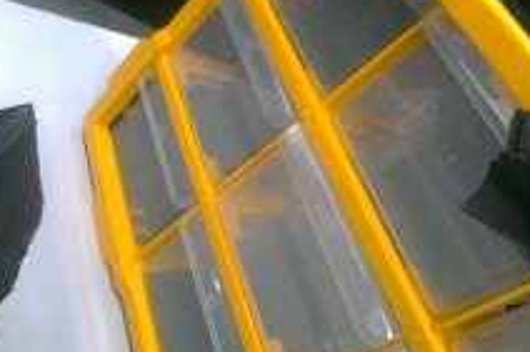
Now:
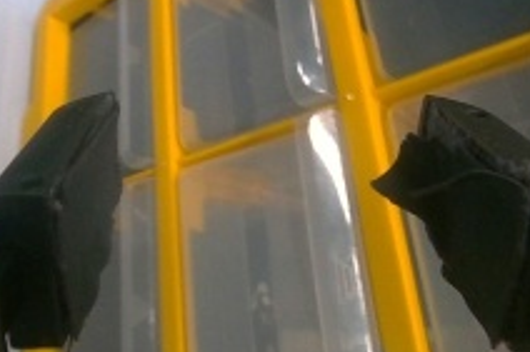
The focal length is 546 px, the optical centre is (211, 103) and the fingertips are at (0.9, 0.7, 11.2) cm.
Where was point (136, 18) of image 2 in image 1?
[157, 106]
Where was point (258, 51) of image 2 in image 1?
[250, 105]
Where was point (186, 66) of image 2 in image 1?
[201, 128]
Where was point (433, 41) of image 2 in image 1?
[350, 63]
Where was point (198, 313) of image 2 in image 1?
[254, 289]
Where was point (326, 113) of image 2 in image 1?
[295, 128]
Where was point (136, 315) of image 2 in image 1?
[212, 305]
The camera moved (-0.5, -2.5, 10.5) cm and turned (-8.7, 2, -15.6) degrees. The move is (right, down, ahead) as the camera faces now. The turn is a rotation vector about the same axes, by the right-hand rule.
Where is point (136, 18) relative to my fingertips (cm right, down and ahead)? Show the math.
Match in image 1: (157, 106)
Lens distortion: small, but the parallax is too slight for a reliable depth
Estimated depth ≈ 29.0 cm
Right of the camera = (x - centre x) * depth / focal length = (136 - 211) * 29.0 / 546 = -4.0 cm
Down from the camera = (y - centre y) * depth / focal length = (18 - 103) * 29.0 / 546 = -4.5 cm
Offset = (right, down, depth) - fingertips = (-4.0, -4.5, 29.0) - (0.9, 0.7, 11.2) = (-4.9, -5.2, 17.8) cm
Would closing now pinch that exact spot? no
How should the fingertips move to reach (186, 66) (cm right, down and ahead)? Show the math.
Match in image 1: (201, 128)
Lens distortion: small
Corrected for the turn = (201, 128) rotated by (8.7, -2, 15.6) degrees = (187, 40)
Parallax in y = 40 - 66 = -26 px
Pixels from centre = 40 - 103 = -63 px
Depth = (focal length * move down - pixels from centre * move ahead) / parallax = (546 * (-2.5) - (-63) * 10.5) / (-26) = (-1365 - (-661.5)) / (-26) = -703.5 / (-26) = 27.1 cm
Right of the camera = (x - centre x) * depth / focal length = (186 - 211) * 27.1 / 546 = -1.2 cm
Down from the camera = (y - centre y) * depth / focal length = (66 - 103) * 27.1 / 546 = -1.8 cm
Offset = (right, down, depth) - fingertips = (-1.2, -1.8, 27.1) - (0.9, 0.7, 11.2) = (-2.1, -2.5, 15.9) cm
Would closing now pinch that exact spot? no
